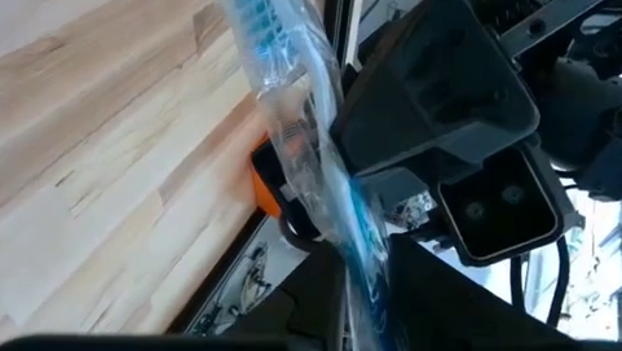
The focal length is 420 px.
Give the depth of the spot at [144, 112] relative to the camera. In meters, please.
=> approximately 0.343 meters
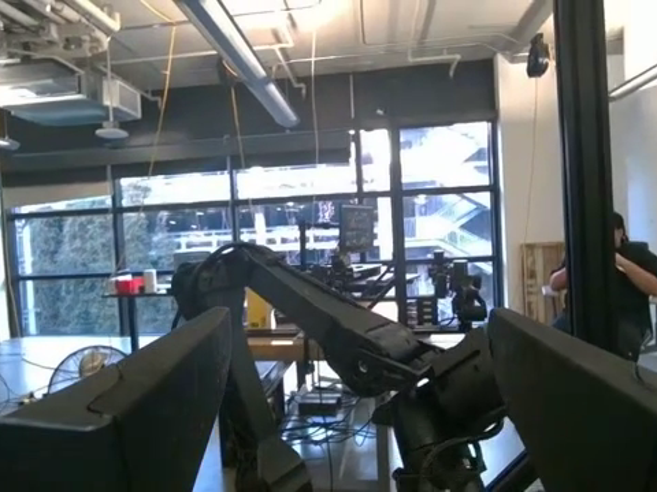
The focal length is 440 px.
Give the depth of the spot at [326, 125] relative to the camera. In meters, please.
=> approximately 4.404 meters
